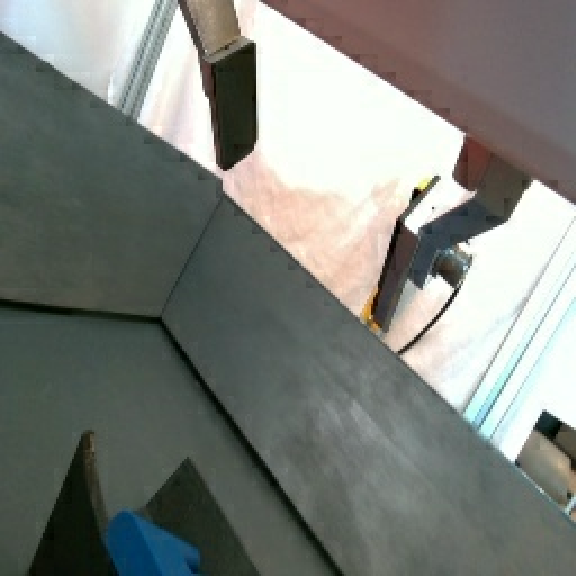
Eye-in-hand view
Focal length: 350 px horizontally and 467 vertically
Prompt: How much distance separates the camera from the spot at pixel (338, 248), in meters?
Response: 0.606

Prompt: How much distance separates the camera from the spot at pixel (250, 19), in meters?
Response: 0.756

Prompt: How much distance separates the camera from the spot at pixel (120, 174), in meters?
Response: 0.454

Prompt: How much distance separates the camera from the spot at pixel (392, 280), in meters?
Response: 0.115

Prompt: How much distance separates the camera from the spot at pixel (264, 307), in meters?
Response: 0.497

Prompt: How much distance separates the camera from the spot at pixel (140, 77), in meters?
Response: 0.920

